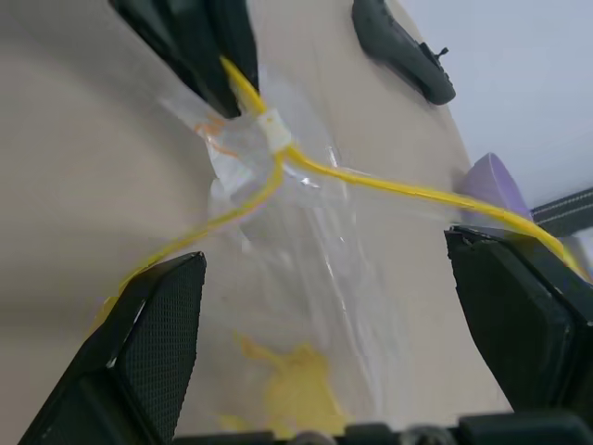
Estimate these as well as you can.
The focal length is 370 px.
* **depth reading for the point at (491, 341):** 7.6 centimeters.
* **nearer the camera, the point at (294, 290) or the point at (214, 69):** The point at (214, 69).
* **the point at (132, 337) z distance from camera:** 6.3 centimeters.
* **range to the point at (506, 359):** 7.1 centimeters.
